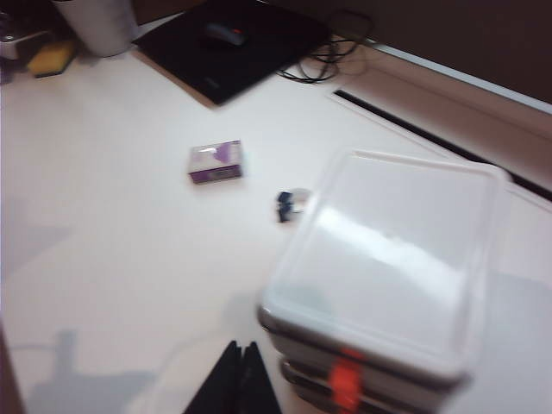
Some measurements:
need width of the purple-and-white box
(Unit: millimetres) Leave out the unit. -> 78
